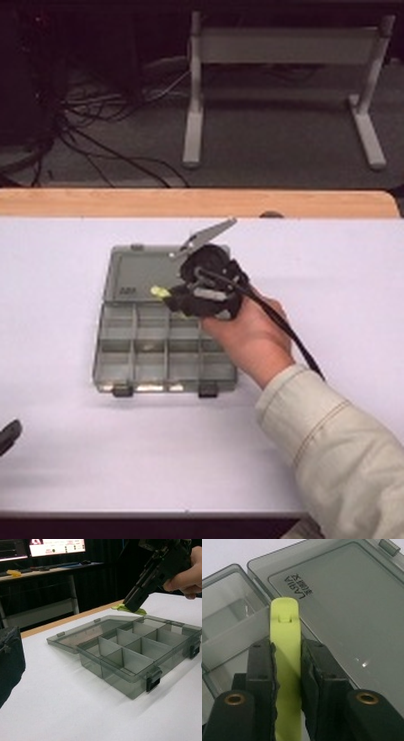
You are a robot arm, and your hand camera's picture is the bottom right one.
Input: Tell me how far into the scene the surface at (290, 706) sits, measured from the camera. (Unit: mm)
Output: About 92 millimeters.
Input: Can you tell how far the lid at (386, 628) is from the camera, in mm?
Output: 216 millimeters or so.
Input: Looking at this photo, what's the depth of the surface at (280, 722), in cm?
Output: 8.9 centimeters.
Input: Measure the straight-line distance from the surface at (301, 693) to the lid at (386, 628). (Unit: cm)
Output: Around 14.4 centimeters, point to point.
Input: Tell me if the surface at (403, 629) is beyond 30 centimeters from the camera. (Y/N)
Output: N
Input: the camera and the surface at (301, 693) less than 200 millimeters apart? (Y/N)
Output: Y
